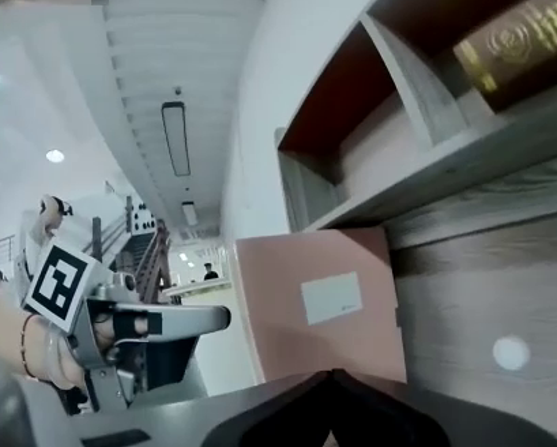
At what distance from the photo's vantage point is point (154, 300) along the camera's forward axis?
2948 millimetres

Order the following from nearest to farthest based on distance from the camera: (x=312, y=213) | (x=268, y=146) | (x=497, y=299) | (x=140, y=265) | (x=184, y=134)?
(x=497, y=299) < (x=312, y=213) < (x=268, y=146) < (x=184, y=134) < (x=140, y=265)

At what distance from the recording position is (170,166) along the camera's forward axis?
2966 mm

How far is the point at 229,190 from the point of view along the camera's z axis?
8.490 feet

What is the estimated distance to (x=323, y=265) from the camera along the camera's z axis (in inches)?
10.62

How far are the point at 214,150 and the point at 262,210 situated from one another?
206.6 centimetres

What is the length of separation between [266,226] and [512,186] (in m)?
1.039

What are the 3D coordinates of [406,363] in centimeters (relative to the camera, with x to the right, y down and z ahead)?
(22.9, 25.5, 27.2)

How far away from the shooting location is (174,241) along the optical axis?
15.975ft

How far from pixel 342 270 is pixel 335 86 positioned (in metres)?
0.290

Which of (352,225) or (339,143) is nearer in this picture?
(352,225)

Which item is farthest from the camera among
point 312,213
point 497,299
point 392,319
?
point 312,213

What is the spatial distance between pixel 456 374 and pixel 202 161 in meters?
3.345

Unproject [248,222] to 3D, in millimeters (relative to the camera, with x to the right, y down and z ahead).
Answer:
(-224, -7, 1597)

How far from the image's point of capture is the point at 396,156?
1.017ft

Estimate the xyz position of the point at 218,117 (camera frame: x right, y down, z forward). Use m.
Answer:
(-0.698, -1.190, 2.342)

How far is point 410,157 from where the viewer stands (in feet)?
0.932

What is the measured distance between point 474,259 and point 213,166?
3374 mm

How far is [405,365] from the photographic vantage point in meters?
0.273

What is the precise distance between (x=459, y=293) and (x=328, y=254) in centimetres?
19.5

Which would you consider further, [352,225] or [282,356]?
[352,225]

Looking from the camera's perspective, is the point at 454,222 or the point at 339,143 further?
the point at 339,143

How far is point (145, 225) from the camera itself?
5.842 metres
